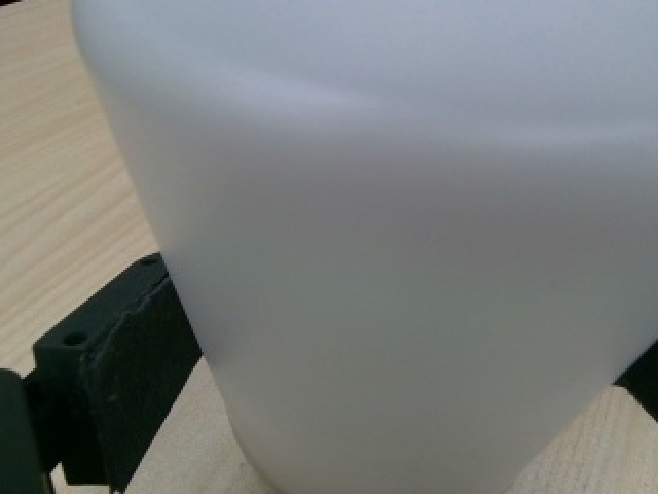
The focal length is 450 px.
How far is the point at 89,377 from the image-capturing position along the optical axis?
0.207ft

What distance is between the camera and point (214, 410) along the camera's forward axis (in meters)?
0.137

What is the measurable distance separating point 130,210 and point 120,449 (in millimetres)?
147

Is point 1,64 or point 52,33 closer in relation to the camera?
point 1,64

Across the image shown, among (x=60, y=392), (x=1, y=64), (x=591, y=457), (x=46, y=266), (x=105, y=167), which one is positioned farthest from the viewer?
(x=1, y=64)

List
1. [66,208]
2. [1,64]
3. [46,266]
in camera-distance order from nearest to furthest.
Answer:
[46,266], [66,208], [1,64]

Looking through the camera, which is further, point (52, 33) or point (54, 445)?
point (52, 33)

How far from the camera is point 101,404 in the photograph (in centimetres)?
6.5

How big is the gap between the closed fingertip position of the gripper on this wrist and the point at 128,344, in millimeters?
64

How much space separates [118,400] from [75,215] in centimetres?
15.3

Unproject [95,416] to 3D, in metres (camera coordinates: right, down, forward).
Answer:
(-0.033, 0.024, 0.064)

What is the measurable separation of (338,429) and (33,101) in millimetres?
277

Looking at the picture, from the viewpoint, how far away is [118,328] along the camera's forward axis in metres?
0.068

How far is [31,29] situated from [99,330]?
13.94 inches

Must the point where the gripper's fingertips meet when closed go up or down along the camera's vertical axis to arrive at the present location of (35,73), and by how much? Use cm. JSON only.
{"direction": "up", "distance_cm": 11.3}

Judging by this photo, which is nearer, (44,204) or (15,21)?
(44,204)

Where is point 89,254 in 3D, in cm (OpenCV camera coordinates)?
(-9.4, 0.3, 18.1)

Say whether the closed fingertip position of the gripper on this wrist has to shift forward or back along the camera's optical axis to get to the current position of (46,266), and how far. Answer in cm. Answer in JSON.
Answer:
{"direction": "forward", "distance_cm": 6.5}

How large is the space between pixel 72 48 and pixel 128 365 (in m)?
0.311

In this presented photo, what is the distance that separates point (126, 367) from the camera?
0.070 metres

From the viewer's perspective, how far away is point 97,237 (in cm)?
18.7

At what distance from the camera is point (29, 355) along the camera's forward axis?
151 millimetres

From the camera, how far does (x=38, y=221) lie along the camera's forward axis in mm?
194

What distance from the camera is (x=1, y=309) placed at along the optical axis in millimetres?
164

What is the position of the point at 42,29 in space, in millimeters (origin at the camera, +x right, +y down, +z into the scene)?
(-202, -153, 325)

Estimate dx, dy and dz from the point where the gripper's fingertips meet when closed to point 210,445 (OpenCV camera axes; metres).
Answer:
(-0.052, 0.051, 0.019)
